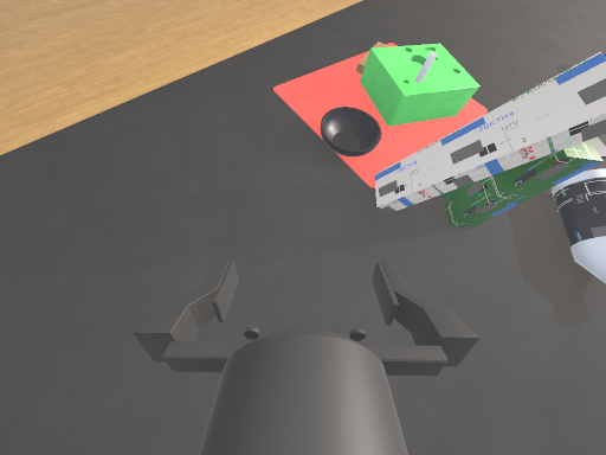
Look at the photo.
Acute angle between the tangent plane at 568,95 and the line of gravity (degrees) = 33
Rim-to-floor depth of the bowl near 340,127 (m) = 0.028
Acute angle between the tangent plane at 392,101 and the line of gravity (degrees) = 0
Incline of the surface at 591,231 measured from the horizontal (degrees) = 76
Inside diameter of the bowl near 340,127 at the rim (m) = 0.091
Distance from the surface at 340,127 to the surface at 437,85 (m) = 0.172
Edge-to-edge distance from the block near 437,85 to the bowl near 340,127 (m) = 0.047
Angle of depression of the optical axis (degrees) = 65
